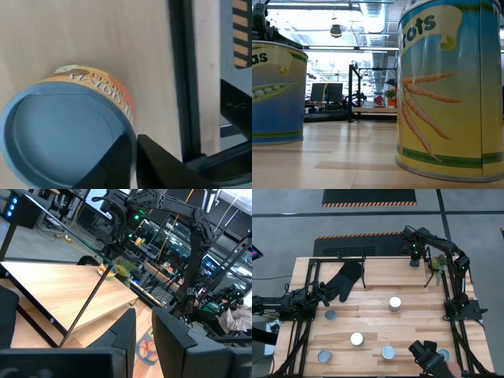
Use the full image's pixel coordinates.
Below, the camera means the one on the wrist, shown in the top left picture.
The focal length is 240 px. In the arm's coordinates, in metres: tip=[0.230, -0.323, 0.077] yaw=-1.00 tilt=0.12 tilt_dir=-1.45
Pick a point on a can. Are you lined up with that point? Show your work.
Can: at (67, 137)
Spot straight below the gripper: (118, 111)
Offset right in the image ≈ -0.030 m
Offset up in the image ≈ -0.001 m
Image right, in the arm's axes = (cos(yaw), sin(yaw)) = (cos(-1.00), sin(-1.00)) = (0.540, -0.841)
Image up, in the arm's axes = (-sin(yaw), cos(yaw)) = (0.841, 0.540)
Move = offset right × image right + offset up × image up = -0.030 × (0.540, -0.841) + (-0.001) × (0.841, 0.540) = (-0.017, 0.025) m
New position = tip + move = (0.230, -0.323) + (-0.017, 0.025) = (0.213, -0.298) m
Length of the move = √((-0.017)² + 0.025²) = 0.030 m
Lined up (within 0.02 m)? 0.030 ≥ 0.02, so no
